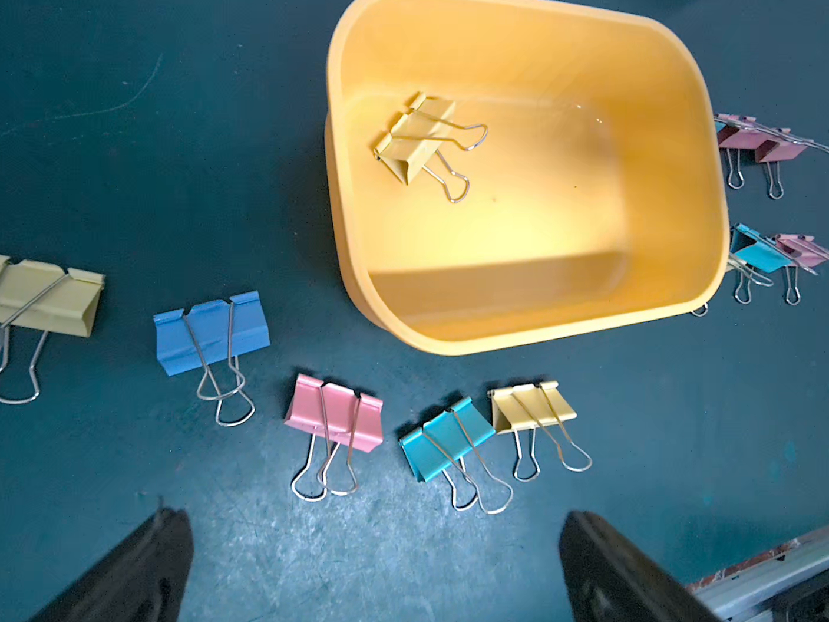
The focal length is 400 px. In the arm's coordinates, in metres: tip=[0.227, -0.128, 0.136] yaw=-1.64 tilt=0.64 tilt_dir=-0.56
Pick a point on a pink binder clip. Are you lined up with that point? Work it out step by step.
Pink binder clip: pixel (337, 415)
Going straight down, the gripper lands at: (299, 432)
Offset right in the image ≈ 0.018 m
Offset up in the image ≈ 0.008 m
Image right, in the arm's axes = (cos(yaw), sin(yaw)) = (cos(-1.64), sin(-1.64)) = (-0.069, -0.998)
Image up, in the arm's axes = (-sin(yaw), cos(yaw)) = (0.998, -0.069)
Move = offset right × image right + offset up × image up = 0.018 × (-0.069, -0.998) + 0.008 × (0.998, -0.069) = (0.007, -0.019) m
New position = tip + move = (0.227, -0.128) + (0.007, -0.019) = (0.234, -0.147) m
Length of the move = √(0.007² + (-0.019)²) = 0.02025 m
Lined up (within 0.02 m)? 0.02025 ≥ 0.02, so no
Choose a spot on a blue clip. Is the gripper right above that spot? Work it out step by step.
Blue clip: pixel (207, 317)
Going straight down, the gripper lands at: (299, 432)
Offset right in the image ≈ -0.046 m
Offset up in the image ≈ 0.056 m
Image right, in the arm's axes = (cos(yaw), sin(yaw)) = (cos(-1.64), sin(-1.64)) = (-0.069, -0.998)
Image up, in the arm's axes = (-sin(yaw), cos(yaw)) = (0.998, -0.069)
Move = offset right × image right + offset up × image up = -0.046 × (-0.069, -0.998) + 0.056 × (0.998, -0.069) = (0.059, 0.042) m
New position = tip + move = (0.227, -0.128) + (0.059, 0.042) = (0.286, -0.086) m
Length of the move = √(0.059² + 0.042²) = 0.072 m
Lined up (within 0.02 m)? 0.072 ≥ 0.02, so no
